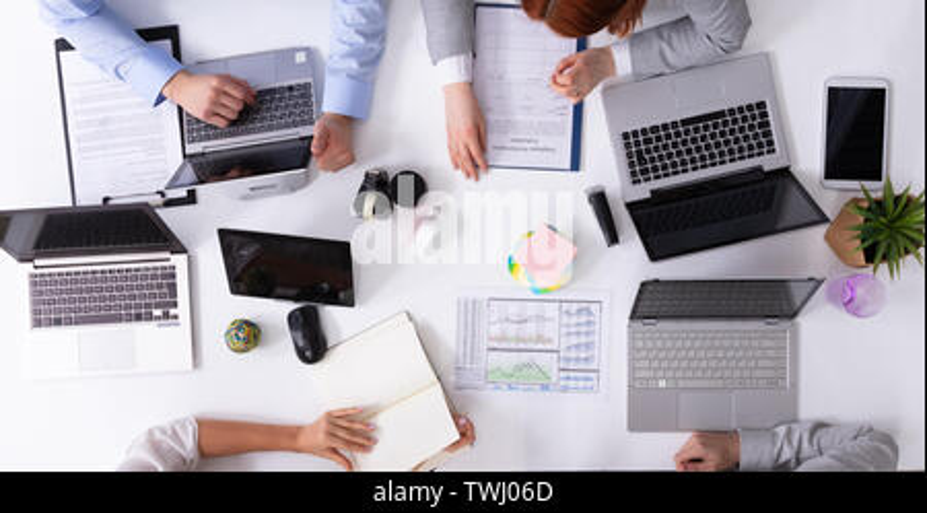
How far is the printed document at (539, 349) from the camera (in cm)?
140.2
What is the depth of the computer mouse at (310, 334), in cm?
139.2
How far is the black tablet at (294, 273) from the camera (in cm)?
133.3
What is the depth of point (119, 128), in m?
1.42
